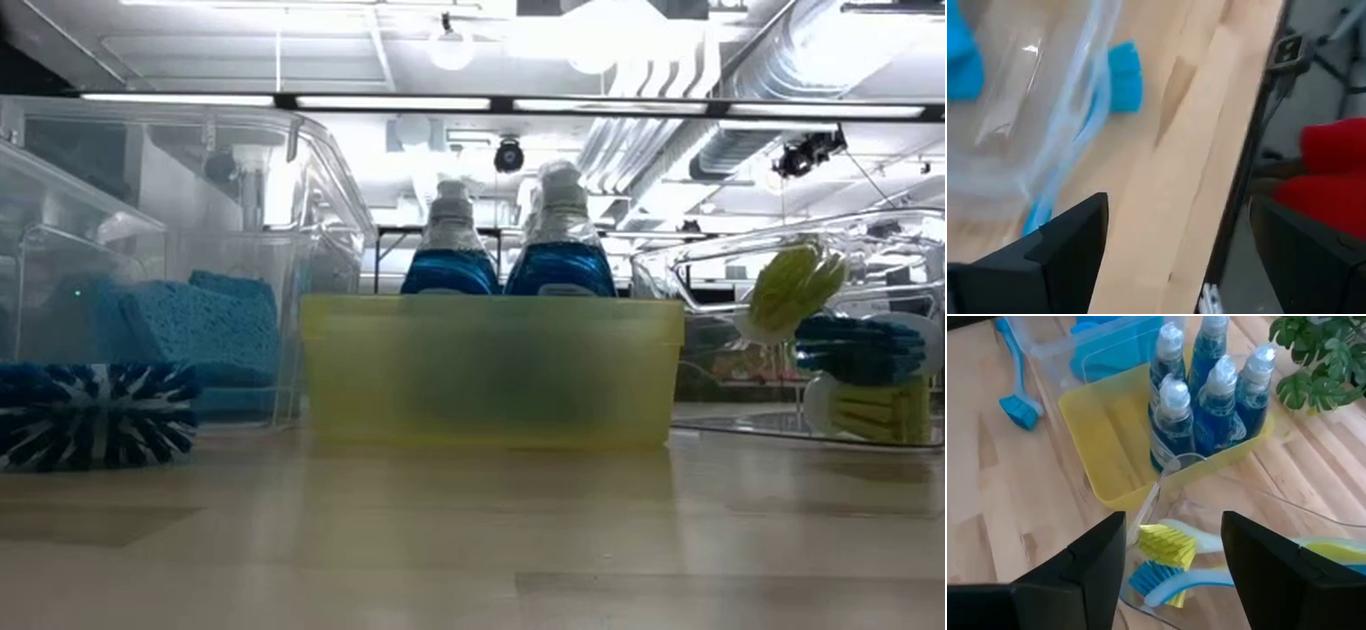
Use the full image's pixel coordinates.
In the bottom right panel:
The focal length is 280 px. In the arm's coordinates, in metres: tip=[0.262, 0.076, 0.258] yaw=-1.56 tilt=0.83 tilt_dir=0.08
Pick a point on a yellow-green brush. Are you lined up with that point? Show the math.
Yellow-green brush: at (1167, 545)
Where the gripper would land if lowered vertically: (1177, 579)
Gap right in the picture ≈ -0.009 m
Gap up in the picture ≈ 0.029 m
Picture right, in the arm's axes = (cos(yaw), sin(yaw)) = (cos(-1.56), sin(-1.56)) = (0.011, -1.000)
Picture up, in the arm's axes = (-sin(yaw), cos(yaw)) = (1.000, 0.011)
Move = gap right × picture right + gap up × picture up = -0.009 × (0.011, -1.000) + 0.029 × (1.000, 0.011) = (0.029, 0.009) m
Target = tip + move = (0.262, 0.076) + (0.029, 0.009) = (0.291, 0.085) m
Distance to move = √(0.029² + 0.009²) = 0.030 m
Lined up (within 0.02 m)? 0.030 ≥ 0.02, so no
